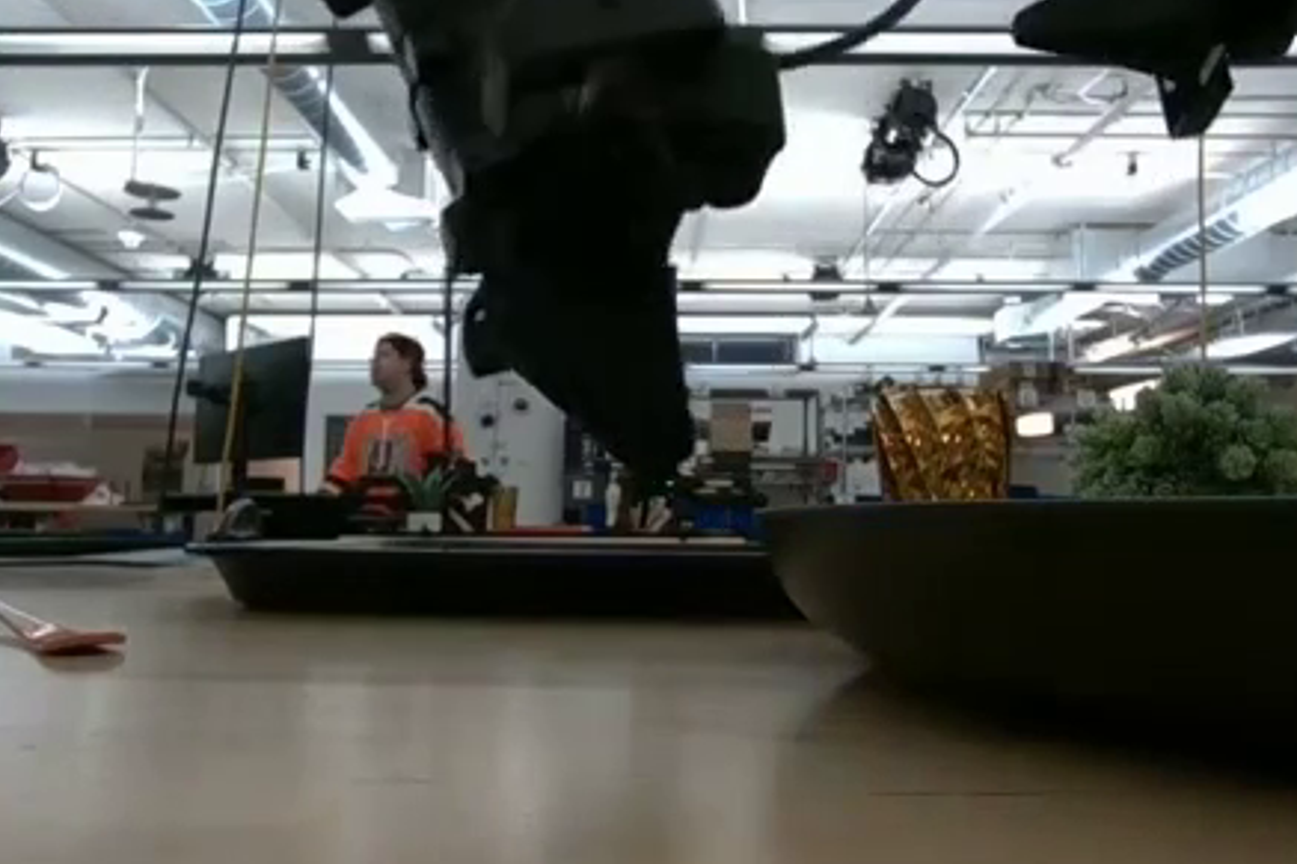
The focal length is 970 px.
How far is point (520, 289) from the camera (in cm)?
26.5
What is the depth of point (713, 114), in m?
0.294
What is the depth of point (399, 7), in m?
0.299
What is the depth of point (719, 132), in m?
0.303
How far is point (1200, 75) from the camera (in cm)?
46.8
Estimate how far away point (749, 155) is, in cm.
31.7
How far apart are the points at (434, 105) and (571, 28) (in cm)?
9.5
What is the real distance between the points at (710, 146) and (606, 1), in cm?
10.2
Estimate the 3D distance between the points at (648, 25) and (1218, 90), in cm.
36.3
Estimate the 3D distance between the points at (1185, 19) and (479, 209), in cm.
29.2
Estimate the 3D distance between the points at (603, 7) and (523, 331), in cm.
11.5
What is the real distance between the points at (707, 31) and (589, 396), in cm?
11.8
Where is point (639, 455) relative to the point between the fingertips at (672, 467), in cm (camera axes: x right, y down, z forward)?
-0.9, -0.3, 1.1
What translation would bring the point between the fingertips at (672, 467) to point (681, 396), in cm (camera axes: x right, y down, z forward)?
0.2, -2.0, -1.3
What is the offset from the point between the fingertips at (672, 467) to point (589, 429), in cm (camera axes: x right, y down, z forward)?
-2.5, -1.1, 1.6
